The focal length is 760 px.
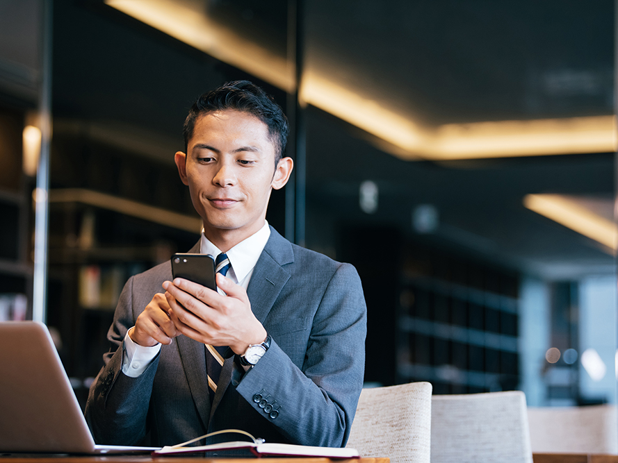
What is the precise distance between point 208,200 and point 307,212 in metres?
5.83

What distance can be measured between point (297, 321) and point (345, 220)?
6198 mm

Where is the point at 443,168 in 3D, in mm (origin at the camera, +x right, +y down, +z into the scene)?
(1135, -535, 6450)

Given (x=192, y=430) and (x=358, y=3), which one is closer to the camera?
(x=192, y=430)

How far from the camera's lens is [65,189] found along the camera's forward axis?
4.63 metres

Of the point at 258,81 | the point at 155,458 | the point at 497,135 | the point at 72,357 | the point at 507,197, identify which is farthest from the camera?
the point at 507,197

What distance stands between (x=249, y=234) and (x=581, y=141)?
4611 mm

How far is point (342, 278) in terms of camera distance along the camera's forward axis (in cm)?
146

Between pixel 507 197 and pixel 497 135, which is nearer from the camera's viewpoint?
pixel 497 135

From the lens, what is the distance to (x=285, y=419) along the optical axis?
1.19 meters

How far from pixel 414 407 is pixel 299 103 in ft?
8.70

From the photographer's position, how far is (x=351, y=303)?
4.73ft

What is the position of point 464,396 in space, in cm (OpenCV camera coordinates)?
(49, 52, 239)

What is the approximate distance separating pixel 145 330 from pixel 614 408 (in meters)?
2.57

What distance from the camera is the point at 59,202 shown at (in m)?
5.07

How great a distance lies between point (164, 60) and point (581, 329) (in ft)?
12.8

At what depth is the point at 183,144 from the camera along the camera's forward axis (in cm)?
156

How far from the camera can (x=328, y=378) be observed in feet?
4.27

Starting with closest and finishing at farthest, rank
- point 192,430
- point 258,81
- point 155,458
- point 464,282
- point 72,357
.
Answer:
point 155,458, point 192,430, point 258,81, point 72,357, point 464,282

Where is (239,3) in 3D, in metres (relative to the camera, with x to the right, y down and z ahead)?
(-0.37, -1.20, 4.00)

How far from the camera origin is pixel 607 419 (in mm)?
3134

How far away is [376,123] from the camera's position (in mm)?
5900

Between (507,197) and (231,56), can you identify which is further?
(507,197)
